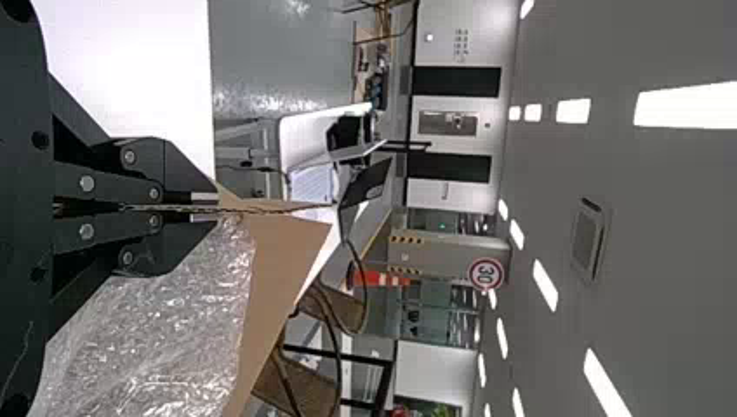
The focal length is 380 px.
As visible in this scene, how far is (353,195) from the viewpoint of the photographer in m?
1.643

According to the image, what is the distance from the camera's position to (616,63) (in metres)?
3.563

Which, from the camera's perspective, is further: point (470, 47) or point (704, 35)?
point (470, 47)

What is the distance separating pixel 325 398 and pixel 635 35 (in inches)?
148.41

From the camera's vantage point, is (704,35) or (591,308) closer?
(704,35)

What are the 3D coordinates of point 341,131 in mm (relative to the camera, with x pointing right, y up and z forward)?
(-110, 301, 1500)

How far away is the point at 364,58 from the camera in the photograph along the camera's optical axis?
180.12 inches

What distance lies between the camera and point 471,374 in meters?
10.669

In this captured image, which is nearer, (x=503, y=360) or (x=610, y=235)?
(x=610, y=235)

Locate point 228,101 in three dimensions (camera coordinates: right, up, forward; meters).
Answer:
(-0.816, 0.610, 2.176)

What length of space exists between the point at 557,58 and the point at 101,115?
624.0 cm

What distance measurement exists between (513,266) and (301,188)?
22.029 feet

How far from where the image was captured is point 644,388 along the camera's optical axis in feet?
8.752

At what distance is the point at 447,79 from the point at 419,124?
131.0cm

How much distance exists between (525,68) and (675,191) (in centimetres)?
575.4

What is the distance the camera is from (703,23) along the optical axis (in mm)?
2393

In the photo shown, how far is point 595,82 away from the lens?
4.016 meters

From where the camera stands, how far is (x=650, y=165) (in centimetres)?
282.4

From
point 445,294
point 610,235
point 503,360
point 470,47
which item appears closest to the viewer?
point 610,235

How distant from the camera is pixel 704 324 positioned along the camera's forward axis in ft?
7.026

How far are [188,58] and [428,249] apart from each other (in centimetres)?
788.0

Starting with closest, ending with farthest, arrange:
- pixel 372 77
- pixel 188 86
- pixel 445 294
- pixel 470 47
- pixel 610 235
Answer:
pixel 188 86 < pixel 610 235 < pixel 372 77 < pixel 470 47 < pixel 445 294

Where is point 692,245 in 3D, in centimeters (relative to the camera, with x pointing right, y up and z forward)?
(199.2, -24.3, 229.6)
